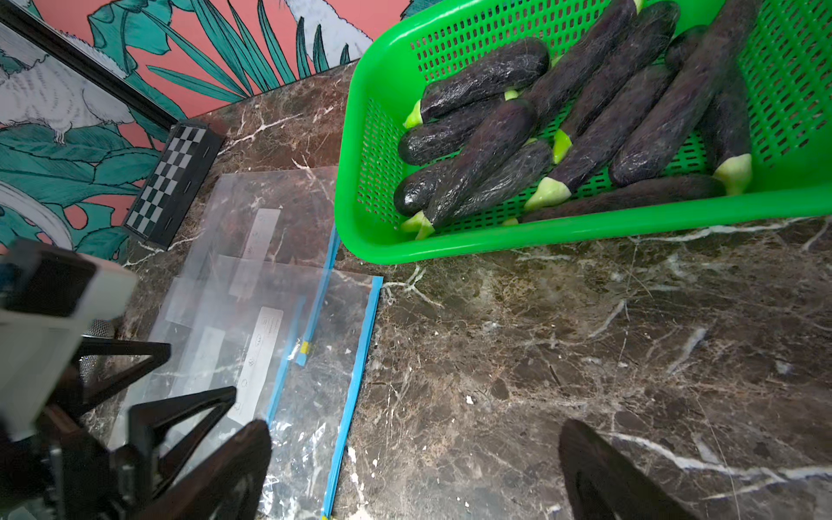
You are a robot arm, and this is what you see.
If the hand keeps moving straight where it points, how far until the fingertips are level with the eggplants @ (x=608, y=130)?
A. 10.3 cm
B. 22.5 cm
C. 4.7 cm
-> B. 22.5 cm
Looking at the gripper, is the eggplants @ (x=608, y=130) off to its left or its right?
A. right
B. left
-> A. right
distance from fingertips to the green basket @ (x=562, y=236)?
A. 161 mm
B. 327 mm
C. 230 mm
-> A. 161 mm
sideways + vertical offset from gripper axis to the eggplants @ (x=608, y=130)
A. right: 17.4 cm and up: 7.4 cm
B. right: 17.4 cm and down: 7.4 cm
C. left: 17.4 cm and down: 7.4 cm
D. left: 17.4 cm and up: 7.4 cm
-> A. right: 17.4 cm and up: 7.4 cm
